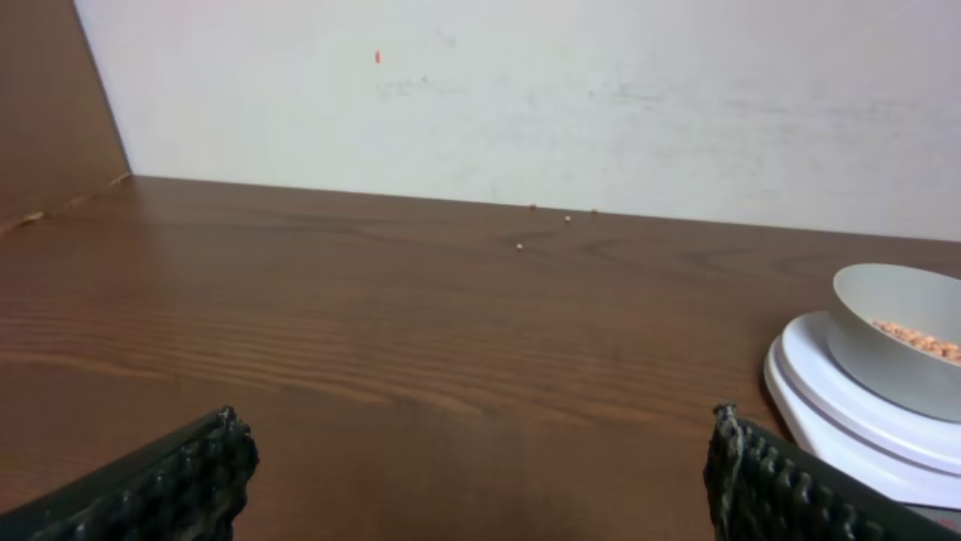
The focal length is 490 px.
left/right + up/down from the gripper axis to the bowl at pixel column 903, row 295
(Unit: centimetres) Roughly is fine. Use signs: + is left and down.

[-30, 9]

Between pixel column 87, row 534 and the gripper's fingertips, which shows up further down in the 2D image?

pixel column 87, row 534

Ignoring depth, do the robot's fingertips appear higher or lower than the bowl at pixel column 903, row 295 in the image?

lower

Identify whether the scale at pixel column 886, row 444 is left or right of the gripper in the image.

right

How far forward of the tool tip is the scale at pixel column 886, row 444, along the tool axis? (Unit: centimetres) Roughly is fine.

13

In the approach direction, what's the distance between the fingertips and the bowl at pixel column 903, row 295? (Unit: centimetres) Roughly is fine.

23

